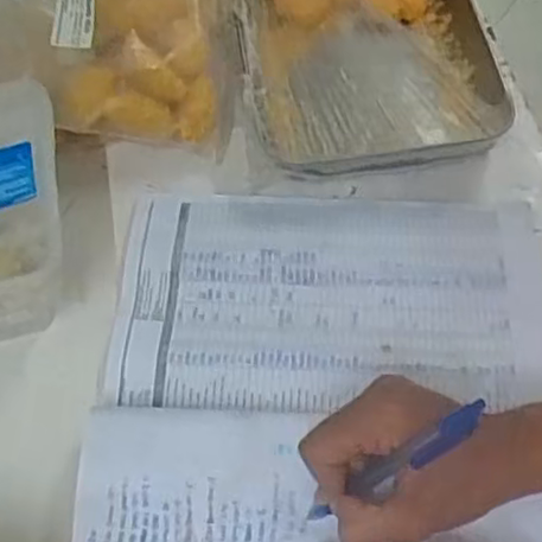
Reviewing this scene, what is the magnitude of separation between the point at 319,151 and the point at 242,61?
0.113m

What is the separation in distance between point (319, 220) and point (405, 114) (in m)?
0.107

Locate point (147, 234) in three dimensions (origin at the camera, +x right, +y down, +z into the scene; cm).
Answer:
(-9.3, -2.8, 60.6)

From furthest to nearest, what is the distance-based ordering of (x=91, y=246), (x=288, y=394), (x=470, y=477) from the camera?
(x=91, y=246) > (x=288, y=394) > (x=470, y=477)

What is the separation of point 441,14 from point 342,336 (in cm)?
32.6

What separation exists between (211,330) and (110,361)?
7.5 centimetres

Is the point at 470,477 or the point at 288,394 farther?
the point at 288,394

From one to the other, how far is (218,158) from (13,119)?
0.167 metres

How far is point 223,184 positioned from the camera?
0.631 meters

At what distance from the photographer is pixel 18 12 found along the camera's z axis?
2.137ft

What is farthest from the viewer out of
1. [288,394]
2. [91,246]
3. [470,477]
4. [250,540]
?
[91,246]

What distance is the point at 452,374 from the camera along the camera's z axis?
541 mm

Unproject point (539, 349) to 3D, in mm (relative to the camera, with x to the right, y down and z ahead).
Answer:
(180, 52, 551)

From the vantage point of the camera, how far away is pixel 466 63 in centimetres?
66.9

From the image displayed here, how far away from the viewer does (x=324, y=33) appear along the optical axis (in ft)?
2.252

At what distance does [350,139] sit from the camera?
59.8 cm

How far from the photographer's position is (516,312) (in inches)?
22.20

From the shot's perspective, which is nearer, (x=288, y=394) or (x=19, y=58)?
(x=288, y=394)

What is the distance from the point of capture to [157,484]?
0.487 meters

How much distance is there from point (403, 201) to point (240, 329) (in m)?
0.162

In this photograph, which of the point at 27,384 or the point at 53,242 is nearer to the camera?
the point at 53,242

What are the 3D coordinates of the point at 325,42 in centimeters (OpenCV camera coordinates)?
(4.6, -19.5, 68.1)

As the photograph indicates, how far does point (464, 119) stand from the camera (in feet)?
2.018
